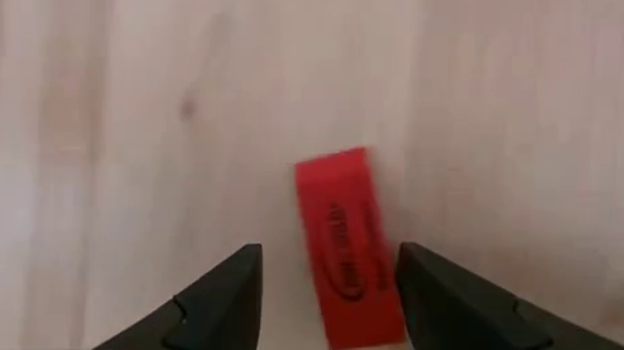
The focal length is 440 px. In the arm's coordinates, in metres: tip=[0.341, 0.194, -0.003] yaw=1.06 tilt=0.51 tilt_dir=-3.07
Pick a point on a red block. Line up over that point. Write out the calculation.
Red block: pixel (348, 249)
Spot straight below the gripper: (337, 262)
Offset right in the image ≈ 0.003 m
Offset up in the image ≈ 0.003 m
Image right, in the arm's axes = (cos(yaw), sin(yaw)) = (cos(1.06), sin(1.06)) = (0.489, 0.872)
Image up, in the arm's axes = (-sin(yaw), cos(yaw)) = (-0.872, 0.489)
Move = offset right * image right + offset up * image up = 0.003 * (0.489, 0.872) + 0.003 * (-0.872, 0.489) = (-0.001, 0.004) m
Goal = tip + move = (0.341, 0.194) + (-0.001, 0.004) = (0.340, 0.198) m
Length of the move = sqrt((-0.001)^2 + 0.004^2) = 0.004 m
Lined up before the move (within 0.02 m)? 0.004 < 0.02, so yes
